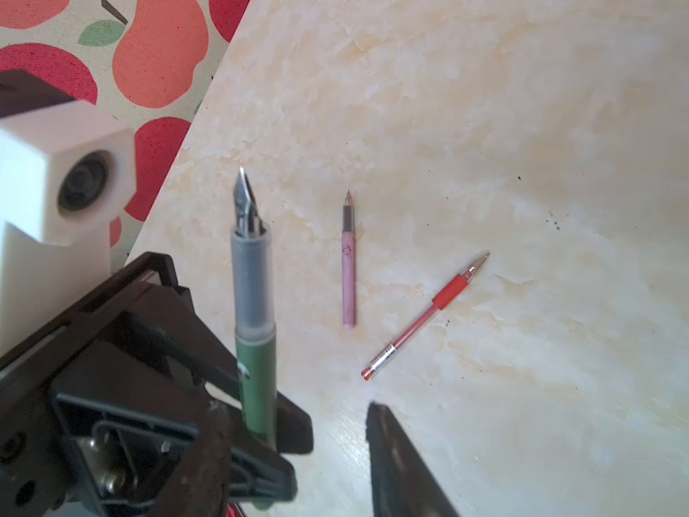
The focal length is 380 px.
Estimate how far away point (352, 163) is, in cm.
39.3
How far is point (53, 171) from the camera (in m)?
0.096
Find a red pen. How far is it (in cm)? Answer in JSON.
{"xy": [458, 284], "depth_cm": 29.0}
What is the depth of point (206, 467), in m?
0.072
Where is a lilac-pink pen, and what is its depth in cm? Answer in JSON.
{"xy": [350, 223], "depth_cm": 36.8}
